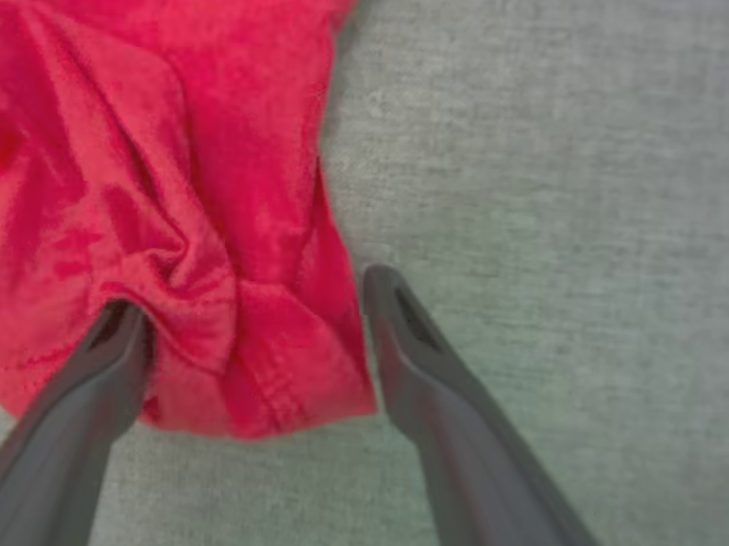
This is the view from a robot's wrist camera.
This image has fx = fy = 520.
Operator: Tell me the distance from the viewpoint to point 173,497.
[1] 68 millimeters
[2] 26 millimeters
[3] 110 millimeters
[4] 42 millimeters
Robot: 3
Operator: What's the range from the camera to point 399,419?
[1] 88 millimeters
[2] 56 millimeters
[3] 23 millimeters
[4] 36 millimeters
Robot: 1
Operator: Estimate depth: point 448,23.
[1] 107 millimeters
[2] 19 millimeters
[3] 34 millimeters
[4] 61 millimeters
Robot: 1
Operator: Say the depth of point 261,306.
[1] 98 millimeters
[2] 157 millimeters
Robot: 1
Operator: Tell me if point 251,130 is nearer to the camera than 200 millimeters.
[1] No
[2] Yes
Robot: 2
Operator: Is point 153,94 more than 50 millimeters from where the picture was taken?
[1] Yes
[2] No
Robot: 1
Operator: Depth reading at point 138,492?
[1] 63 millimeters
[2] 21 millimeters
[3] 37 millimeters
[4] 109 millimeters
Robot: 4
